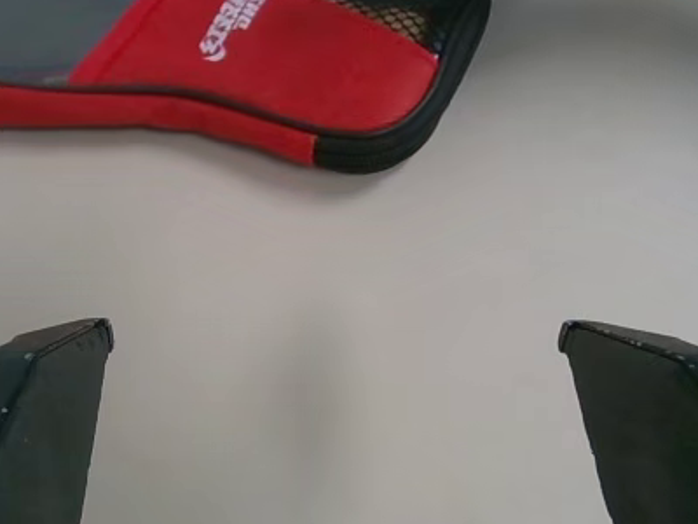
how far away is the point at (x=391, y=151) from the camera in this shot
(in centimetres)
24.0 centimetres
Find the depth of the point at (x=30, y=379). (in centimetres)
7.0 centimetres
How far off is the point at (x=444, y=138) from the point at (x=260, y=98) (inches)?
2.8 inches
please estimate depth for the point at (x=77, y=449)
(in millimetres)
83 millimetres
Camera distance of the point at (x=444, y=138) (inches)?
10.3 inches
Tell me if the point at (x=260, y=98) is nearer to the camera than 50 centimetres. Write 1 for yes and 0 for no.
1
